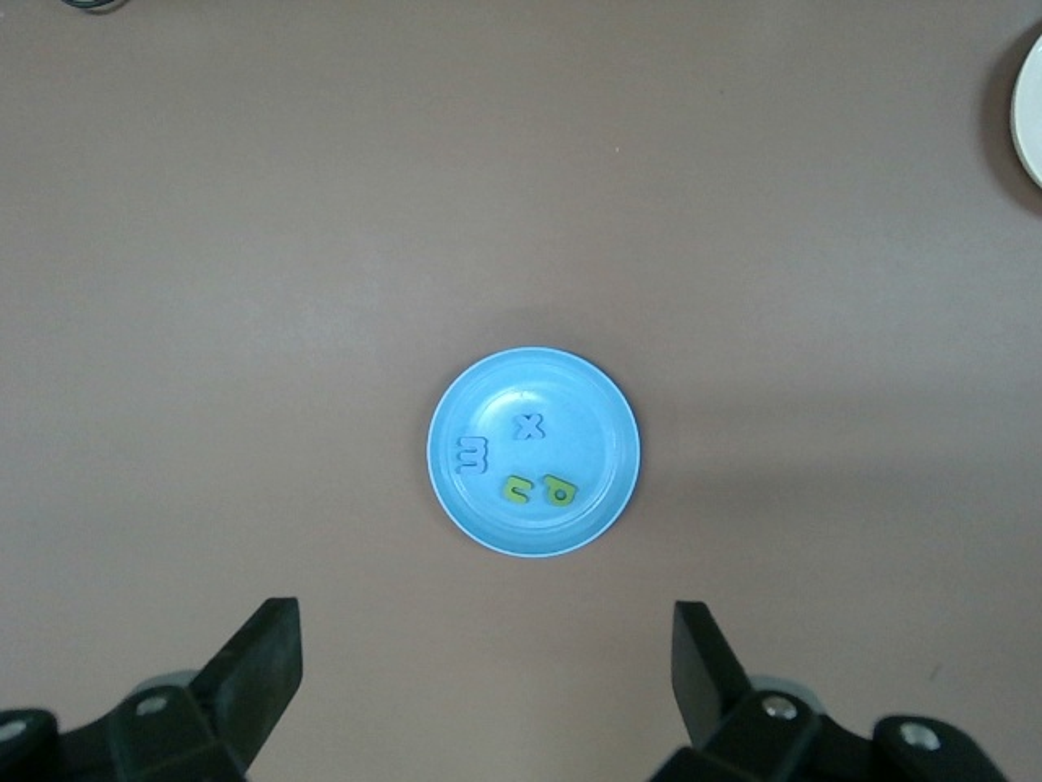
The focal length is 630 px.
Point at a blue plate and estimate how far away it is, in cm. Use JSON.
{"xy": [608, 409], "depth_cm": 60.4}
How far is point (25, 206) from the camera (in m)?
0.615
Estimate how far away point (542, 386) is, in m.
0.609
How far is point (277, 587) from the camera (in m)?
0.636
